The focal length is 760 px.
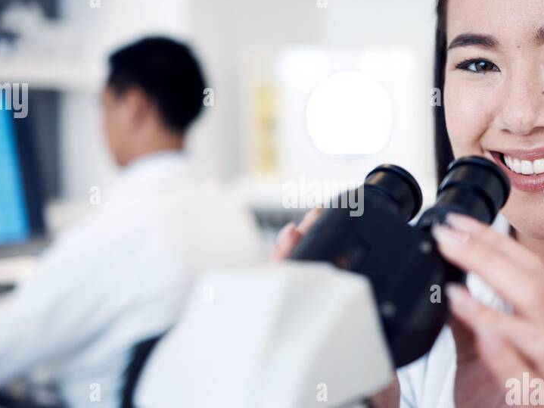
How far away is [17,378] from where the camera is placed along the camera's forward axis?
44.2 inches

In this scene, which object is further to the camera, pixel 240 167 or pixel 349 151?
pixel 240 167

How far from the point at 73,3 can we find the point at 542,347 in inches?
79.5

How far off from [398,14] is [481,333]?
1.69ft

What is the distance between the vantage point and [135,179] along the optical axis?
4.03 feet

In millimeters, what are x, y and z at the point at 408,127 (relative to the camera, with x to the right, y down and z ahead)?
(363, -202, 2012)

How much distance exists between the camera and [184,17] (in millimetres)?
2103

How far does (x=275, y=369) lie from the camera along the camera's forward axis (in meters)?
0.27

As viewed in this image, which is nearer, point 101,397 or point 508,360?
point 508,360

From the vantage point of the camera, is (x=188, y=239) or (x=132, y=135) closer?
(x=188, y=239)

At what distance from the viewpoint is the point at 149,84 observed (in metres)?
1.30

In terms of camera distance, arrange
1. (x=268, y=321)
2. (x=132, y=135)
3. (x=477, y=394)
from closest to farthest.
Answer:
1. (x=268, y=321)
2. (x=477, y=394)
3. (x=132, y=135)

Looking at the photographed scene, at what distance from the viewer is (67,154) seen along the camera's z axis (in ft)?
7.21

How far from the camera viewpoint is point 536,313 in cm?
37

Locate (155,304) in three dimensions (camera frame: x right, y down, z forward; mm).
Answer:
(-164, 143, 1090)

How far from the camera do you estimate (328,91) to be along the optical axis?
1.09 meters

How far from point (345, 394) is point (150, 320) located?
32.7 inches

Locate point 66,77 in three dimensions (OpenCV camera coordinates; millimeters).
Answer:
(-513, -316, 1972)

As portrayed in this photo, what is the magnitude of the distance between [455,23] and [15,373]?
0.80 meters

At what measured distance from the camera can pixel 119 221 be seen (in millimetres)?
1091

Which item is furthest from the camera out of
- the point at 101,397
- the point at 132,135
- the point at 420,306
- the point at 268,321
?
the point at 132,135

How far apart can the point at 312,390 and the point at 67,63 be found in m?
1.89

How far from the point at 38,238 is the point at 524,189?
3.88 feet
